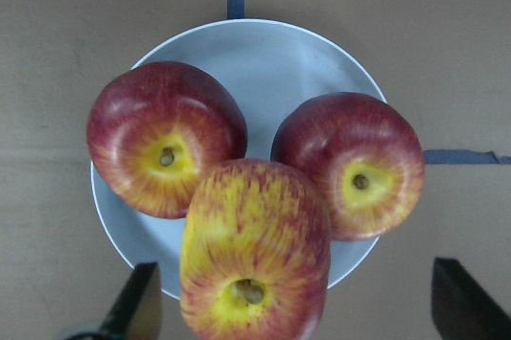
Query: How far left or right should I steer the arm to line up with the apple at (164, 122)? Tell me briefly.
Result: For the apple at (164, 122): 0.056 meters left.
Query: In the picture from the camera on the wrist, what's the up/down difference between the apple at (164, 122) and the gripper's direction line? Tell me briefly.
Result: Looks like 0.050 meters up.
Query: Distance the end effector must still advance to draw level with the apple at (164, 122)? Tell me briefly.
Result: 0.044 meters along the approach axis.
